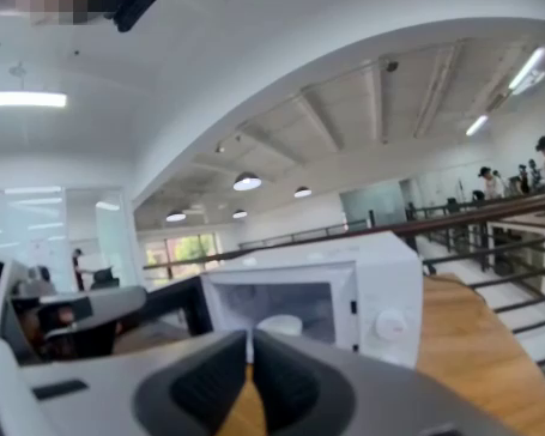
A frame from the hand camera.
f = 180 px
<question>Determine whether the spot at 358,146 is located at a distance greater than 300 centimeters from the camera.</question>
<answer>yes</answer>
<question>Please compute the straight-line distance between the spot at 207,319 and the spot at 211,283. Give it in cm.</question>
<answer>Just about 9 centimeters.</answer>
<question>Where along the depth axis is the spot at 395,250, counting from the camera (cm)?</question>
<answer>About 24 centimeters.</answer>
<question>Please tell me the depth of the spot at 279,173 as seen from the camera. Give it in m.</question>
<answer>5.86 meters or so.</answer>
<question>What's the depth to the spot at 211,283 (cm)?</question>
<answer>I'd estimate 39 centimeters.</answer>
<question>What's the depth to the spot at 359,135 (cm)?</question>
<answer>The depth is 456 centimeters.</answer>
